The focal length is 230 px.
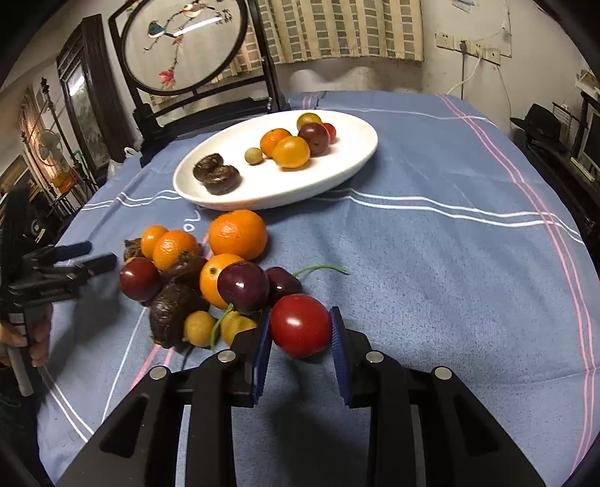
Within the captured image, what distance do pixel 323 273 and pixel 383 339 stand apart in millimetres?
61

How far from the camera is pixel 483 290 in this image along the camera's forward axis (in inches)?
4.98

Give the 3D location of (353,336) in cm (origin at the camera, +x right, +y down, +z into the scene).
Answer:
(2.2, 3.5, 9.3)

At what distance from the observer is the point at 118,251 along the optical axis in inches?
9.06

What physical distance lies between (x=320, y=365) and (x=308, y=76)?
1132 mm

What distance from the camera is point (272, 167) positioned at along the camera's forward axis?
0.870 ft

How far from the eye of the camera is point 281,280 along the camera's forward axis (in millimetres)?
136

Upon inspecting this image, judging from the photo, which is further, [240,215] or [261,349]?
[240,215]

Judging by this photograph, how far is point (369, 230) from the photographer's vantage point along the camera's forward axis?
18.0 cm

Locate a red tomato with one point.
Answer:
(300, 324)

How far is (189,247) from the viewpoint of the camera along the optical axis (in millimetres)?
172

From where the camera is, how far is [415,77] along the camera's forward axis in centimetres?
70.2

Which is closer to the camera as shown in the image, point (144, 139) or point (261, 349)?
point (261, 349)

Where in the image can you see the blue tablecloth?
(431,280)

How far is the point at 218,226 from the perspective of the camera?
0.161 meters

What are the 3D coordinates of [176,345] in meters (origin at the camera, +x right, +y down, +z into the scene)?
(-0.090, 0.066, 0.141)

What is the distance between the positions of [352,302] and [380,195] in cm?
11.6

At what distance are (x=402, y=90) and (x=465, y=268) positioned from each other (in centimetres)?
104.5

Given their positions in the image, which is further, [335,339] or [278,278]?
[278,278]
